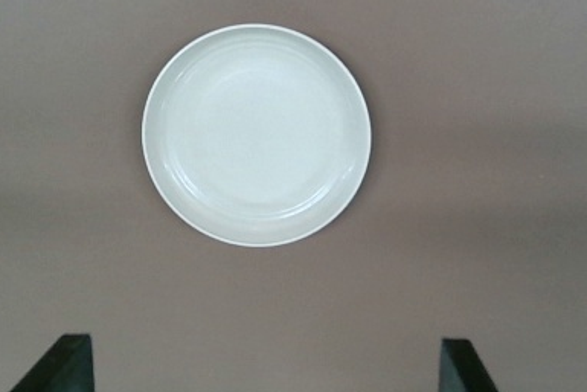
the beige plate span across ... 20.2cm
